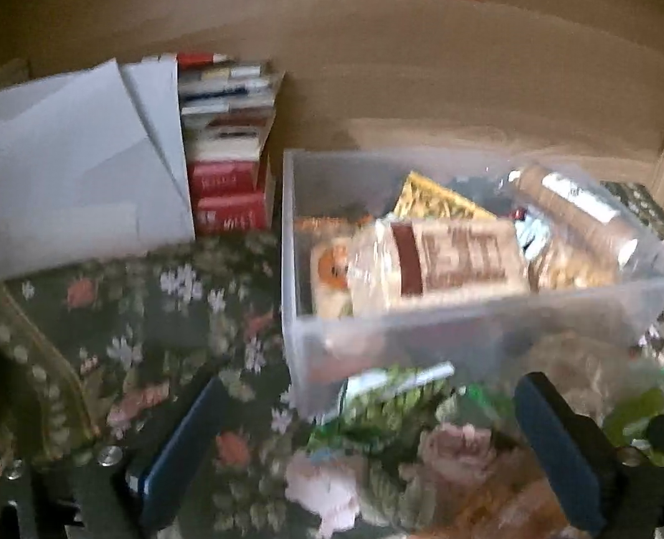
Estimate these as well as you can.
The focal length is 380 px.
Estimate how far the dark floral cloth at x=134, y=317 lies from the wood-grain back wall at x=433, y=74 in the physical scene.
The distance is about 32.6 centimetres.

Camera-to-dark floral cloth at x=134, y=317 range?
22.1 centimetres, roughly.

What's the z-distance of the point at x=103, y=110 from the camera?
That's 19.6 centimetres.

Tell me the distance from the viewpoint to the wood-grain back wall at x=433, y=74.
The wood-grain back wall at x=433, y=74 sits about 32.4 centimetres away.

What depth would a depth sensor at the camera report for the point at x=250, y=118?
24.4 centimetres from the camera.

Distance of the point at x=337, y=78 from the lens?
That's 32.4 centimetres.

Is the point at x=374, y=241 at a shallower depth than the point at x=187, y=71? Write 1 for yes and 0 for no.
1

